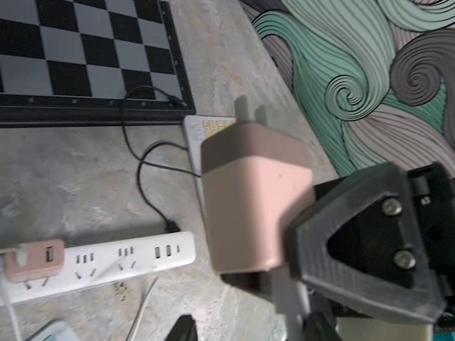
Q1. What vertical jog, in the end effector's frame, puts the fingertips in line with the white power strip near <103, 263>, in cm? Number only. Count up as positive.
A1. -13.1

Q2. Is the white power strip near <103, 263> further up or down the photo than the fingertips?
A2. Up

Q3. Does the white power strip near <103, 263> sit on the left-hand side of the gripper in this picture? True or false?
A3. True

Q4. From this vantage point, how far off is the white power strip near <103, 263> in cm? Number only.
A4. 29.8

